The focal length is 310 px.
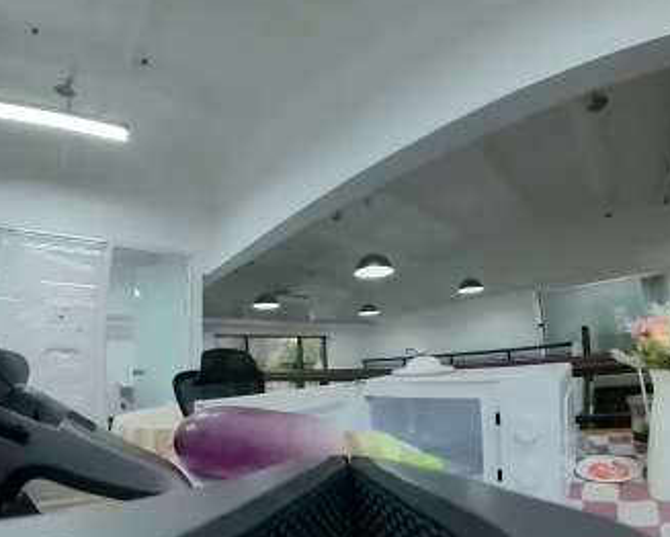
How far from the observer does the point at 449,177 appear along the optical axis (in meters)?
3.63

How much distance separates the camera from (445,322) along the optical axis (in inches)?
202.26

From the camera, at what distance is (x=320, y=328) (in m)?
5.48

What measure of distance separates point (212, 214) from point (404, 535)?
411.5 cm

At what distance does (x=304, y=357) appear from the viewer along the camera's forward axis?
529.7 cm

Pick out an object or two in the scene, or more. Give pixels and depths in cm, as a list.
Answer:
- eggplant [259,443]: 14.4 cm

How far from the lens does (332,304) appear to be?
5.62m

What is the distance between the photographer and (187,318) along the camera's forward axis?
3.41 metres

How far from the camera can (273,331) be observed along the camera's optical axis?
215.03 inches

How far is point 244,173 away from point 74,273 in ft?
6.81

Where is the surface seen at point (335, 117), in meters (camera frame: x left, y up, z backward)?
(0.008, 1.078, -2.144)

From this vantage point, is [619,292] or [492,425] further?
[619,292]

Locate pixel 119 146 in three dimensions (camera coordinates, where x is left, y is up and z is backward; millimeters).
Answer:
(2337, 1378, -2990)

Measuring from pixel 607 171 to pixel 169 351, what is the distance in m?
5.74

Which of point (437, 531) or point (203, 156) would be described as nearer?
point (437, 531)

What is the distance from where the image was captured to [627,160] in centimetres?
272.3

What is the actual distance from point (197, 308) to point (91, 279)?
4.023 ft

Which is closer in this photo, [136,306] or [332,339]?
[136,306]
